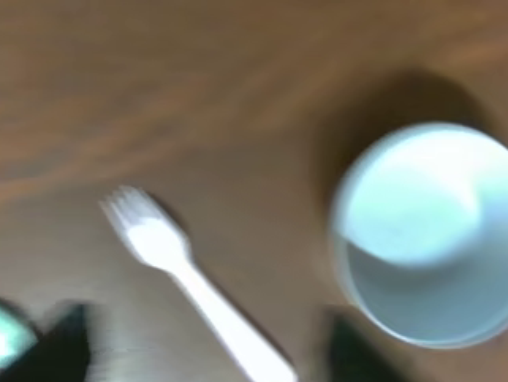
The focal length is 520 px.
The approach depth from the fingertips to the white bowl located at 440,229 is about 0.20 m.
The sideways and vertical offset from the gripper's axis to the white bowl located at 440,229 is 0.15 m right and 0.10 m down.
